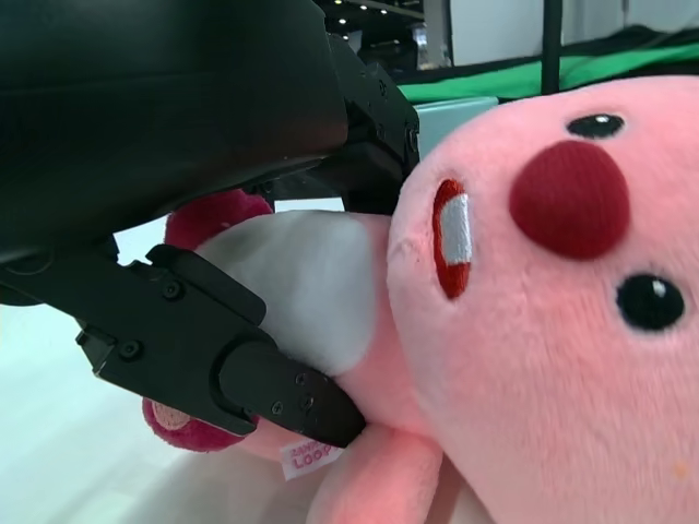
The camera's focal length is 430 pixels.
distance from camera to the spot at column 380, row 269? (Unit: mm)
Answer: 94
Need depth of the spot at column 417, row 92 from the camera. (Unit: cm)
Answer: 83.8
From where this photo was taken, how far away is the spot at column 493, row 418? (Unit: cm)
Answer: 6.8
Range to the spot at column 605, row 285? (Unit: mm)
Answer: 63
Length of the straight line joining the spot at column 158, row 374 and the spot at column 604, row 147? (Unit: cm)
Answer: 8.7
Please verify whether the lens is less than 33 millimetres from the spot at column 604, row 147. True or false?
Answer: False
